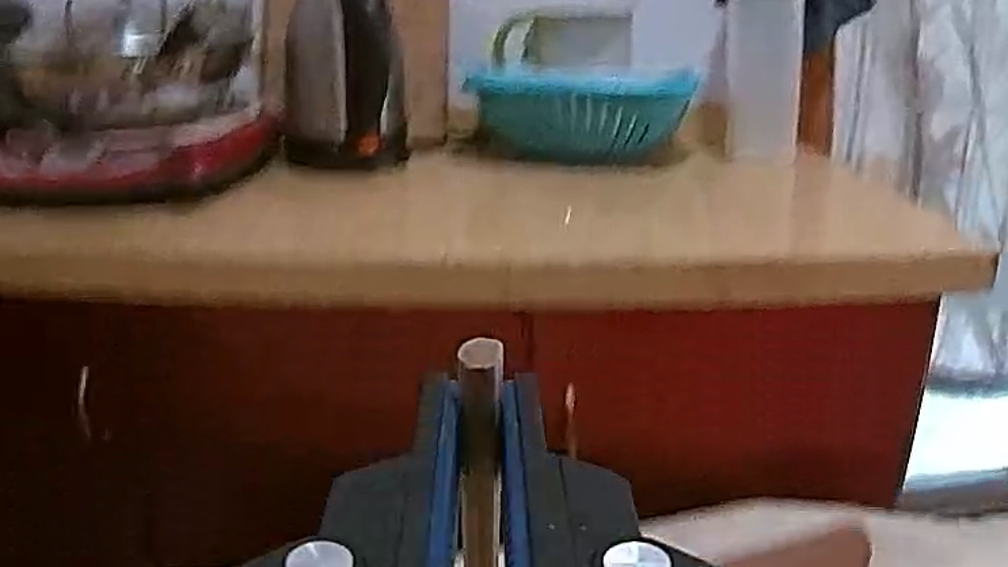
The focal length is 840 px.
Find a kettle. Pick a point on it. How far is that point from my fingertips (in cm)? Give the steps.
Where the fingertips would meet: pixel (479, 412), depth: about 13.1 cm
Kettle: pixel (342, 68), depth: about 90.1 cm
Ahead = object depth - fingertip depth = 90.1 - 13.1 = 77.0 cm
Right of the fingertips: about -15.1 cm
Down from the fingertips: about -17.3 cm
Straight-line distance = sqrt(ahead^2 + right^2 + down^2) = sqrt(77.0^2 + (-15.1)^2 + (-17.3)^2) = 80.4 cm
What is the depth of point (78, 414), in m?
0.695
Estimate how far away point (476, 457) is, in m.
0.118
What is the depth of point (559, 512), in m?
0.089
